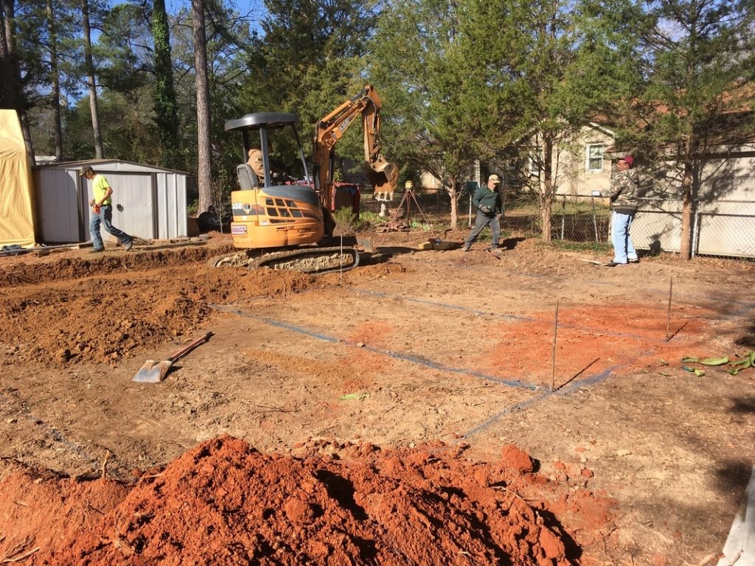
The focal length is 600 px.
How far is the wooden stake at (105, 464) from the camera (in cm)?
430.7
